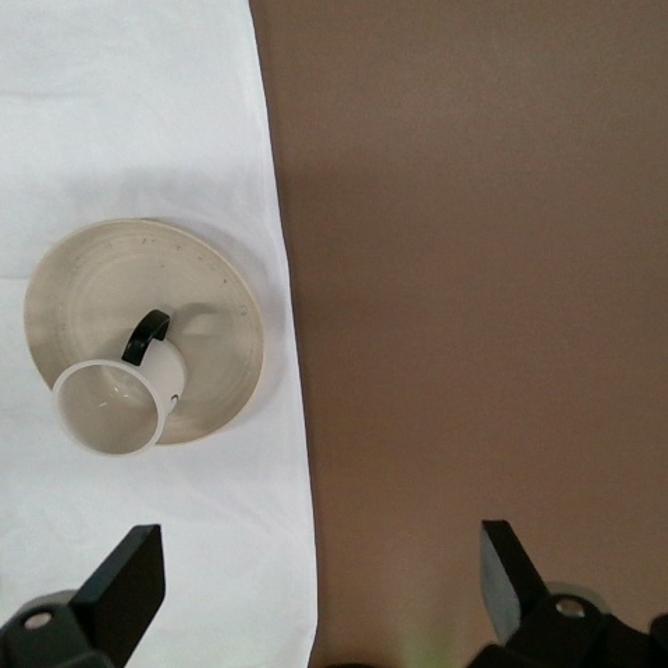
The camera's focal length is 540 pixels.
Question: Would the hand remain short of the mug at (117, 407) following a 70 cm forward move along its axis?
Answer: no

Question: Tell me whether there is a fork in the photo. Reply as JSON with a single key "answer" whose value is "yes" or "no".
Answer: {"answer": "no"}

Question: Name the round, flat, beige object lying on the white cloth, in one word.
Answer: Plate

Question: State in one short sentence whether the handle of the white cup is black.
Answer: Yes, the white cup's handle is black.

